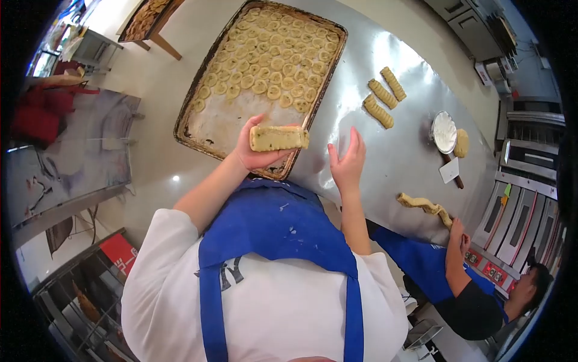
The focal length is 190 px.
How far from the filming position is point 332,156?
0.433m

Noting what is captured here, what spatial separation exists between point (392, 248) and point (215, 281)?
30.49 inches

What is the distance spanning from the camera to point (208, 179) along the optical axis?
356 mm

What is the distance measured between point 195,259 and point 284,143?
0.289 meters

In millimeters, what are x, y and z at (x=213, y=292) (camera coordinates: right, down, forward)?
(-80, 121, 158)

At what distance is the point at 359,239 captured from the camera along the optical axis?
41.3cm

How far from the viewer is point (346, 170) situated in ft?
1.369

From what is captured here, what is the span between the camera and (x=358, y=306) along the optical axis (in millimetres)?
182

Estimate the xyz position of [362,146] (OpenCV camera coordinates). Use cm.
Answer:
(18.1, -8.0, 42.8)

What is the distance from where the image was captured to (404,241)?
26.04 inches

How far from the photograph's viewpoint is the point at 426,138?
643mm

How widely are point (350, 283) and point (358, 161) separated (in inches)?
11.30

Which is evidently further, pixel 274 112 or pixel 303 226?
pixel 274 112

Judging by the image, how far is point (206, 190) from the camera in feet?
1.119

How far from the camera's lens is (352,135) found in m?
0.424

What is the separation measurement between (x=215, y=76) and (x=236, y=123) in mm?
188

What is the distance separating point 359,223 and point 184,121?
60.3 cm

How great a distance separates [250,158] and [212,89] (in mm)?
325

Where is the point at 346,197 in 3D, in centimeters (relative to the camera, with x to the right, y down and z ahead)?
(13.6, 4.3, 42.1)
